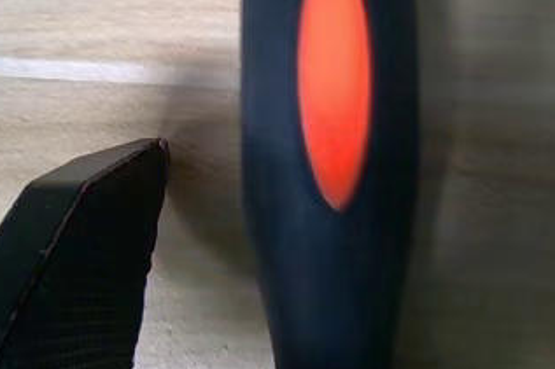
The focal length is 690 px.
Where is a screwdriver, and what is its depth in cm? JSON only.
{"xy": [326, 182], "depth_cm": 8.9}
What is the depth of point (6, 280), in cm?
6.4
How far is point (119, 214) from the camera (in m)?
0.083
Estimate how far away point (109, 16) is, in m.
0.112
